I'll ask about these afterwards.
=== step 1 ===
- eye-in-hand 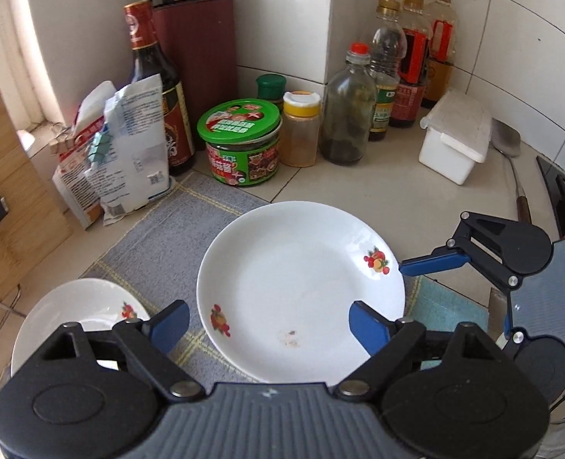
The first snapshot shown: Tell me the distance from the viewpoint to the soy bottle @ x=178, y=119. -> 0.319 m.
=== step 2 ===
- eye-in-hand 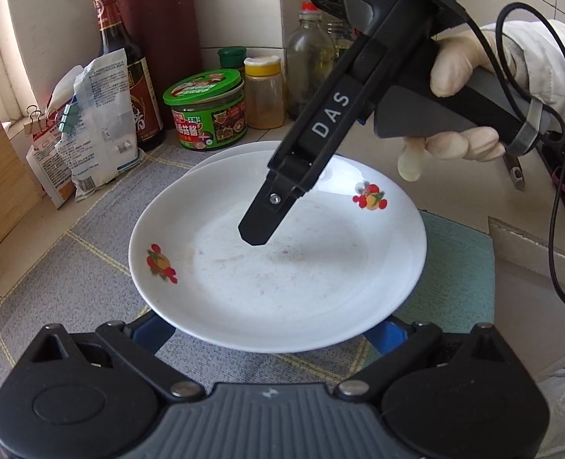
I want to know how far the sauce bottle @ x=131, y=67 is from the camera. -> 0.270 m.
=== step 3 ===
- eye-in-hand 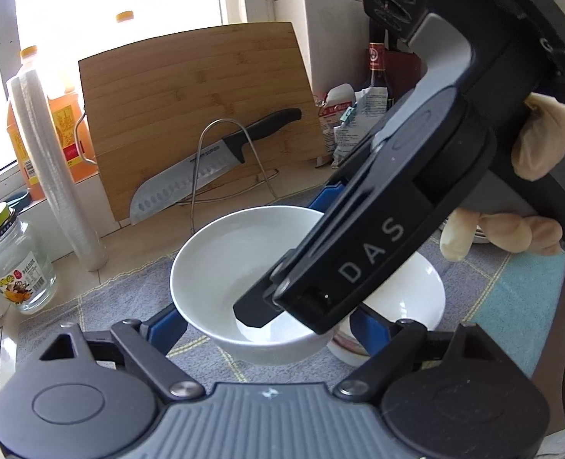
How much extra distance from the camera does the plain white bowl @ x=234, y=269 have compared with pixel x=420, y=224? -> 0.125 m.
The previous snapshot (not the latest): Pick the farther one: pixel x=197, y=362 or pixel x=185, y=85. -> Pixel x=185, y=85.
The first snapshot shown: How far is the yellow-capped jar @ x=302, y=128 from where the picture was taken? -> 0.349 m.
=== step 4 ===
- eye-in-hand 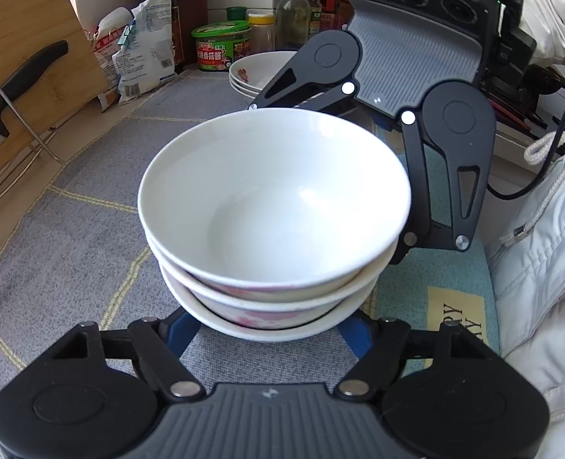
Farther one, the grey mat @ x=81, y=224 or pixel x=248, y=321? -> The grey mat @ x=81, y=224.
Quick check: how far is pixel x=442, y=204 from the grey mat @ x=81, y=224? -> 0.321 m.
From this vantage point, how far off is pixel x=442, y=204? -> 0.238 m.
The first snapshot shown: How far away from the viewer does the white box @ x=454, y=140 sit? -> 0.337 m.
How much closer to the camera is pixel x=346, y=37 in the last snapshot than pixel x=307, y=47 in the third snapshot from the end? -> 0.168 m.
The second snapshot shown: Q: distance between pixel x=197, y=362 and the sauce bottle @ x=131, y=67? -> 0.328 m.
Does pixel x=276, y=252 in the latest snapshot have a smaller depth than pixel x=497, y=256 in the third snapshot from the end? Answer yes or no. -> Yes.
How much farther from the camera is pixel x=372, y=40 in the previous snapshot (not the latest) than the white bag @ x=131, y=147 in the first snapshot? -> 0.210 m.
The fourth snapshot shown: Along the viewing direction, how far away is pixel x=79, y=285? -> 0.161 m.
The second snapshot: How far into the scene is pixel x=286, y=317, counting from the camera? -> 0.138 m.
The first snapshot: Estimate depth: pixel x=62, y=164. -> 0.267 m.
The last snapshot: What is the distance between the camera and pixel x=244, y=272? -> 0.126 m.
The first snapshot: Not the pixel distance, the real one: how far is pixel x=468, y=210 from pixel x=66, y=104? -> 0.574 m.
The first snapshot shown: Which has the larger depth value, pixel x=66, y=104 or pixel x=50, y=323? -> Pixel x=66, y=104.
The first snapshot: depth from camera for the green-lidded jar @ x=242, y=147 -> 0.315 m.
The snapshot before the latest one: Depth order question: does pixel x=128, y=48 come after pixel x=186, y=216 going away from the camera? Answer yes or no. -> No.
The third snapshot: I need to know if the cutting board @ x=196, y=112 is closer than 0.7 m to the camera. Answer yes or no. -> Yes.
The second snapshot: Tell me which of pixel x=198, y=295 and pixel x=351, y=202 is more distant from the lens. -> Pixel x=351, y=202.
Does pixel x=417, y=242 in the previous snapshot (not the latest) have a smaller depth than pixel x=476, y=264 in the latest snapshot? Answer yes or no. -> Yes.
